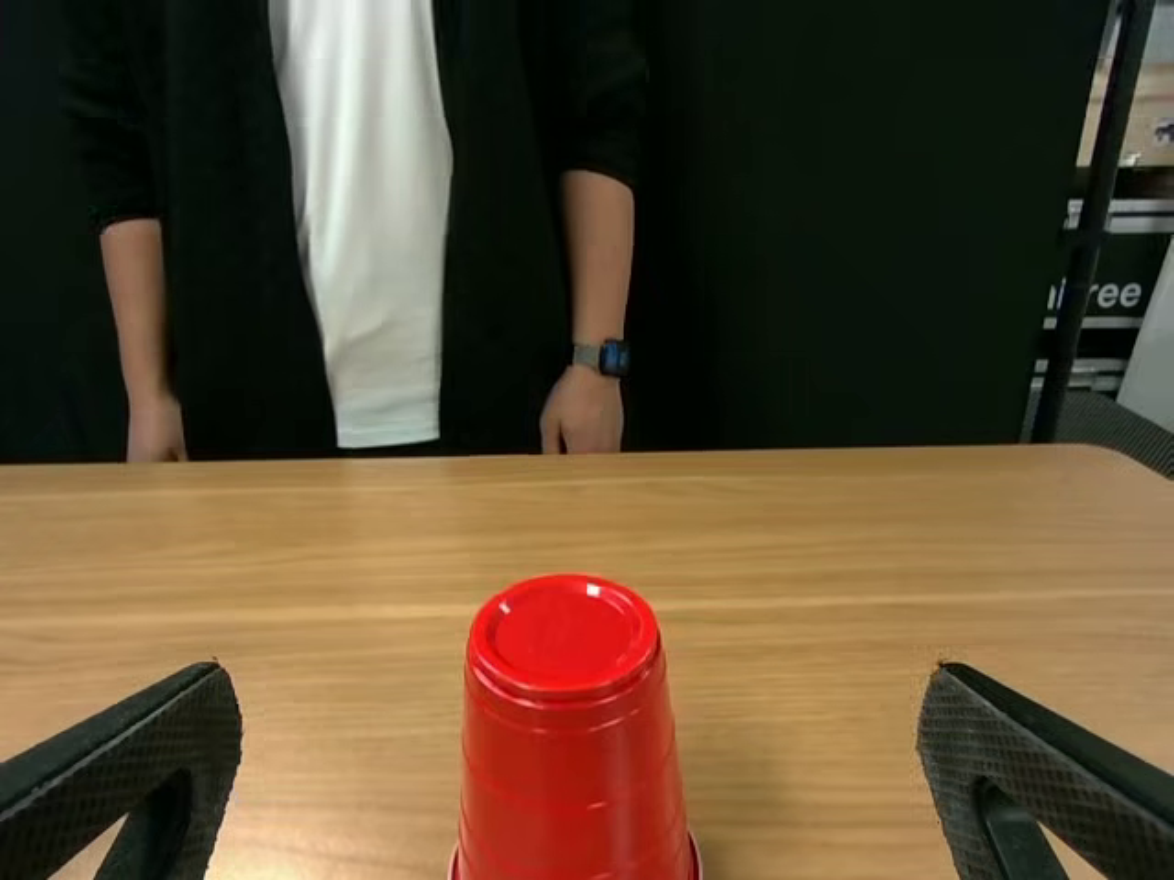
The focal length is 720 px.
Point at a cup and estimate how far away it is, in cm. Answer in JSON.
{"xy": [573, 796], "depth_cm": 21.4}
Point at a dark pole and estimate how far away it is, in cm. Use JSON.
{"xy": [1061, 371], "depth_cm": 103.2}
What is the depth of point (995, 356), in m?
0.905
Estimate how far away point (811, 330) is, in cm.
85.7
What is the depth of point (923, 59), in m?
0.759
